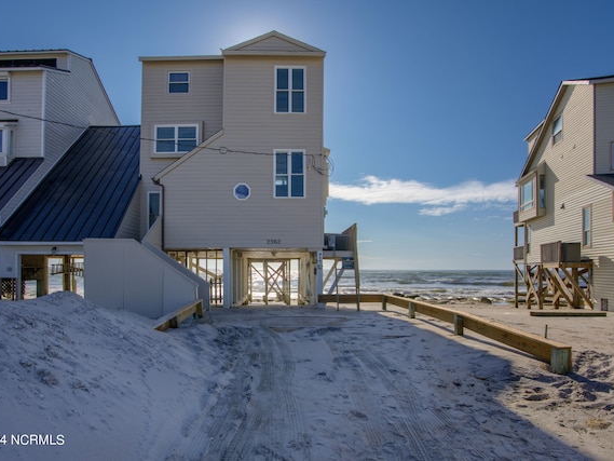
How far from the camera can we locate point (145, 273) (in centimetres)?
1258

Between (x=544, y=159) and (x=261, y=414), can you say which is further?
(x=544, y=159)

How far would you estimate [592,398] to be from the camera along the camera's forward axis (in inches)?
204

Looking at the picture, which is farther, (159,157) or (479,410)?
(159,157)

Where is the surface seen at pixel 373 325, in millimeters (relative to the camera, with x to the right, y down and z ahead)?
(1707, 2421, 10860)

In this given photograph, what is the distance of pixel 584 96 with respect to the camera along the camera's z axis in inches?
713

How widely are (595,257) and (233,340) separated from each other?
16365 millimetres

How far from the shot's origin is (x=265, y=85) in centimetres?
1637

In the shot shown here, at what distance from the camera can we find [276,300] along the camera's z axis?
30596 mm

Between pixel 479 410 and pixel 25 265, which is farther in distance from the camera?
pixel 25 265

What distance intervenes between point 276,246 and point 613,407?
490 inches

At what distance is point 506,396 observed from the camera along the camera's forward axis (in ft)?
17.8

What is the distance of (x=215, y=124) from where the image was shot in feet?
58.5

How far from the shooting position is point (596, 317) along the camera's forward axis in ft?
44.4

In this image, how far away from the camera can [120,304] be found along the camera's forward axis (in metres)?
12.4

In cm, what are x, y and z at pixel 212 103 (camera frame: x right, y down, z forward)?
(-396, -531, 1785)

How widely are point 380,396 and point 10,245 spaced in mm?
14942

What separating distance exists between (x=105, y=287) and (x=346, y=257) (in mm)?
8891

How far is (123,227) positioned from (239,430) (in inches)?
525

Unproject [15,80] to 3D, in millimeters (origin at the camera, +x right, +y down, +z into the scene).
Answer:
(-12938, -6662, 19136)

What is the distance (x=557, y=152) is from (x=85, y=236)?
21.4 m

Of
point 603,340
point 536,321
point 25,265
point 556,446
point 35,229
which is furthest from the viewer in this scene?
point 25,265

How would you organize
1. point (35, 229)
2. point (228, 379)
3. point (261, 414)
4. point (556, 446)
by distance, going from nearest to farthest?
point (556, 446) → point (261, 414) → point (228, 379) → point (35, 229)
